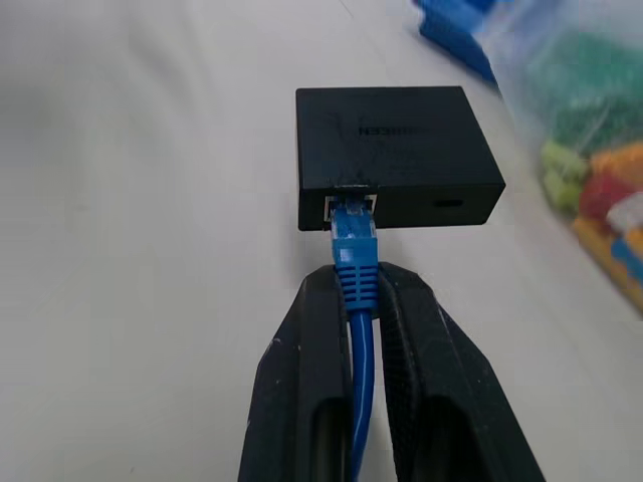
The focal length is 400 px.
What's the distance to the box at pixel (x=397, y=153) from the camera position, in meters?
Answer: 0.108 meters
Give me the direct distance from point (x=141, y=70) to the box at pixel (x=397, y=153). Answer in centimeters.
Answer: 17.7 centimeters
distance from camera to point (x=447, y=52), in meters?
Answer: 0.423 meters
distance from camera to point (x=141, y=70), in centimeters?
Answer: 21.8 centimeters
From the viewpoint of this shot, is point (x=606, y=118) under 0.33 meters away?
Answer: yes
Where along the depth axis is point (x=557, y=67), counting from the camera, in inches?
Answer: 10.0 inches
